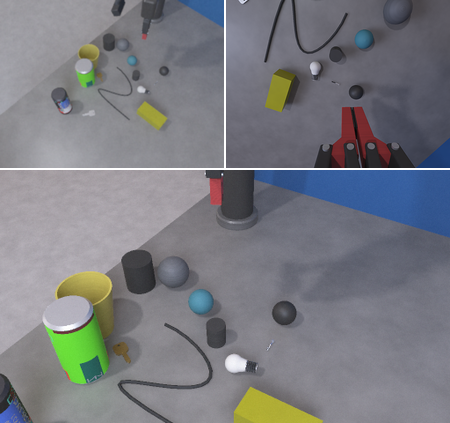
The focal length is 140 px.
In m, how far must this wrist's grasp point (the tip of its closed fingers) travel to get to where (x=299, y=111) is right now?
0.33

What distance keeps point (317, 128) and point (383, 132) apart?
0.22 m

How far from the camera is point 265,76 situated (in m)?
0.38

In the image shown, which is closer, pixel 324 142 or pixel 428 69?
pixel 428 69

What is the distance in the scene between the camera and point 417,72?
37.5cm

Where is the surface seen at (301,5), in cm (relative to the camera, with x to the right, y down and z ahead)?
(-8.1, -17.4, 30.6)

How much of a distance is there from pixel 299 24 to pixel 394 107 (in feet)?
1.16

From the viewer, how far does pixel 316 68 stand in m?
0.34

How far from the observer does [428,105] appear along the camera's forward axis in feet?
1.38

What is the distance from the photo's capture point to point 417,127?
45.9cm

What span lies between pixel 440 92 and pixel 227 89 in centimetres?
61.7

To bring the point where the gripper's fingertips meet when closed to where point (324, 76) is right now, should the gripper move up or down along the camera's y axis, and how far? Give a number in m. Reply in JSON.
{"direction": "up", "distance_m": 0.048}

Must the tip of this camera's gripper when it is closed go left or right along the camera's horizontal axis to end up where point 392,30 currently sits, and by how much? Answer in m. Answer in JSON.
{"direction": "right", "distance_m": 0.118}

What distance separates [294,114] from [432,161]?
20.47 inches

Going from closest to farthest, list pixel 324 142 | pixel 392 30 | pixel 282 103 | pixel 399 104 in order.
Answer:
pixel 392 30 → pixel 282 103 → pixel 399 104 → pixel 324 142

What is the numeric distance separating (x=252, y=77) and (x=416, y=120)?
0.51m

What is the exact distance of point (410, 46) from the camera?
0.35 meters

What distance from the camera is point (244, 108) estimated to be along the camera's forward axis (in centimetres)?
42.1

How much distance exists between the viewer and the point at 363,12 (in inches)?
12.31

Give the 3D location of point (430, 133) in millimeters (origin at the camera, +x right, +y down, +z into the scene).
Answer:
(316, 169, 470)

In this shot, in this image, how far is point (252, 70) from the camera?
1.215ft

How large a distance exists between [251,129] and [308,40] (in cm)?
35.5

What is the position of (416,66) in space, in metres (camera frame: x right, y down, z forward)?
(0.211, -0.046, 0.368)

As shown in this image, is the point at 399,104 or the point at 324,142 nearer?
the point at 399,104

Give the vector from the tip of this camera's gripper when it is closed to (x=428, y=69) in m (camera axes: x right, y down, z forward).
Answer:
(0.233, -0.066, 0.241)

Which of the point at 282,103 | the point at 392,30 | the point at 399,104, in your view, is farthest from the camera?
the point at 399,104
